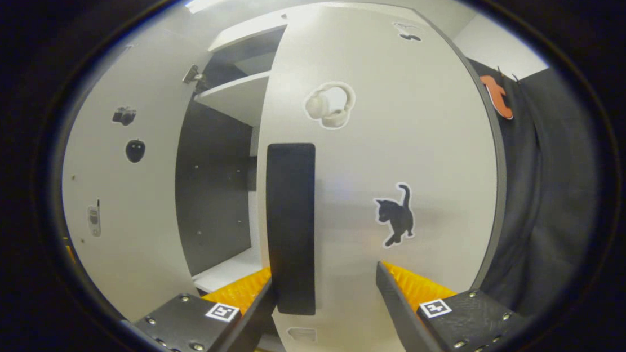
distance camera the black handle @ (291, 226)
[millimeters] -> 114
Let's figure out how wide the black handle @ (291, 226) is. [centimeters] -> 3.1
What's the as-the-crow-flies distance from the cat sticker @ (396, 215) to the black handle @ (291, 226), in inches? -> 3.4
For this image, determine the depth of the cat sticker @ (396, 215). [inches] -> 5.5
